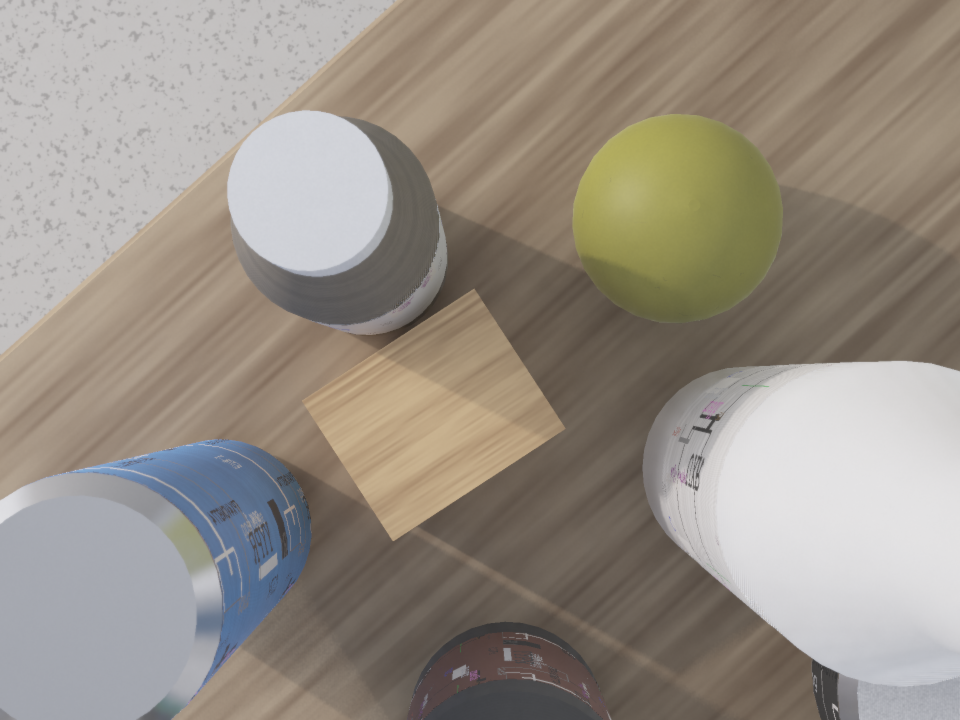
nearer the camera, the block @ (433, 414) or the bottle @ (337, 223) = The bottle.
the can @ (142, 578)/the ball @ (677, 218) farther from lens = The ball.
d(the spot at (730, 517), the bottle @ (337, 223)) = 0.09 m.
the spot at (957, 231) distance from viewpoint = 0.37 m.
